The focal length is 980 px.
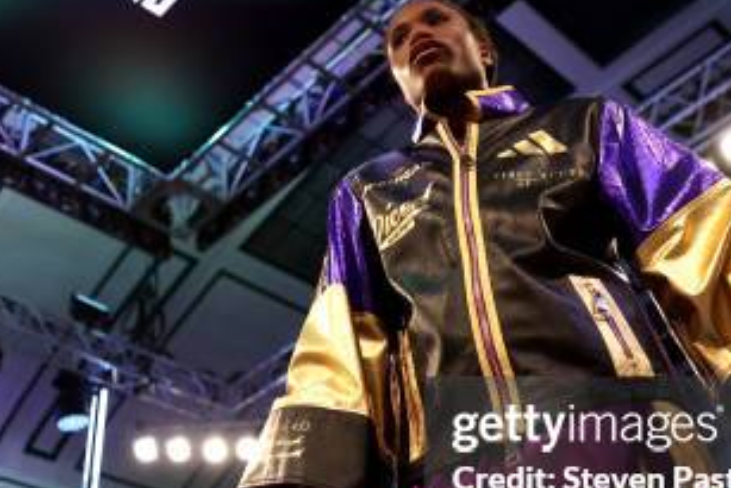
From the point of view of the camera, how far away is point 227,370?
13.5 meters

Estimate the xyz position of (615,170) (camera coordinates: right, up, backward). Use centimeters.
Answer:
(39, 11, -157)

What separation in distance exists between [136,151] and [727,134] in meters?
5.45

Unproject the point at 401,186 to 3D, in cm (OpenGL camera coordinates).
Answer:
(6, 10, -172)

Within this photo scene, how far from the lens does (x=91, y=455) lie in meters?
9.57

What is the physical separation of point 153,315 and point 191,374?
2.72 ft

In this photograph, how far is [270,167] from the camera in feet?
28.6

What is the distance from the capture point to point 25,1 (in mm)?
6366

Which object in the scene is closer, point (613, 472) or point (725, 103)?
point (613, 472)

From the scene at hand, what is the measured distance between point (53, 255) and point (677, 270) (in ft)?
36.9

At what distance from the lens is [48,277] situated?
1188cm

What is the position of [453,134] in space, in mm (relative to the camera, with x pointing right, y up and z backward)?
(155, 195, -1774)

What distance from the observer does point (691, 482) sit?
1.26 metres

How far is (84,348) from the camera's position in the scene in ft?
34.3

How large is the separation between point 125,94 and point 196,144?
0.74 metres

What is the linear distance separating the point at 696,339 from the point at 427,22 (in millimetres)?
861

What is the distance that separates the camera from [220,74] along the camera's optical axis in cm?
703

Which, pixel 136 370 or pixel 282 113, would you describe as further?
pixel 136 370

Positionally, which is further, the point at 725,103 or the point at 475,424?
the point at 725,103

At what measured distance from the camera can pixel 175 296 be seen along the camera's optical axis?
1271cm

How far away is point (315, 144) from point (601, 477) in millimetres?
7491

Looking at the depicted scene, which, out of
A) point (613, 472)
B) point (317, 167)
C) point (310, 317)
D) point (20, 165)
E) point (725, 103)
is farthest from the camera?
point (317, 167)

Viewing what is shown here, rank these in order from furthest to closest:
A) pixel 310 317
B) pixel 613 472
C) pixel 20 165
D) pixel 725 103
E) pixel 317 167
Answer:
1. pixel 317 167
2. pixel 725 103
3. pixel 20 165
4. pixel 310 317
5. pixel 613 472
